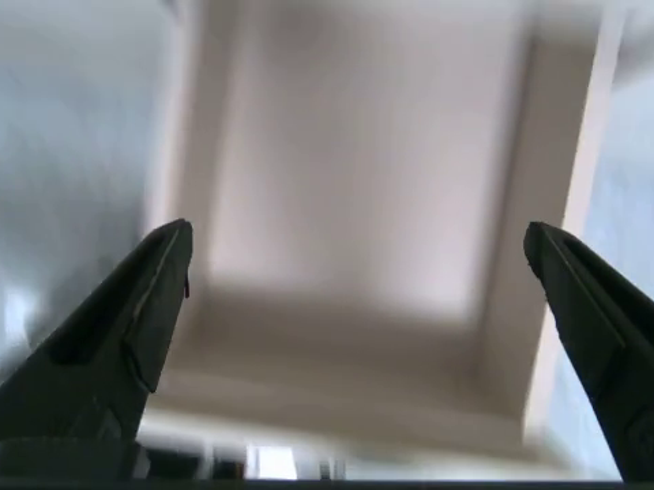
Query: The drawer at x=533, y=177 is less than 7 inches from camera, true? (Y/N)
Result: N
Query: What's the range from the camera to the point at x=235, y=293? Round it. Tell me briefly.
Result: 20 inches, roughly.
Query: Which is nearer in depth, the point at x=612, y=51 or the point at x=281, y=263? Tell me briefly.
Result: The point at x=612, y=51 is in front.
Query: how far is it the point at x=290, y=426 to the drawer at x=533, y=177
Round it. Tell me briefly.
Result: My estimate is 13 inches.
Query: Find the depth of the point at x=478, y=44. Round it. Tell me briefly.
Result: Maybe 19 inches.
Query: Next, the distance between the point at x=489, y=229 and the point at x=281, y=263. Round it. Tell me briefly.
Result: Estimated: 9 inches.
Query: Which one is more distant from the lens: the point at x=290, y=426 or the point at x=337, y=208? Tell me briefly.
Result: That would be the point at x=337, y=208.
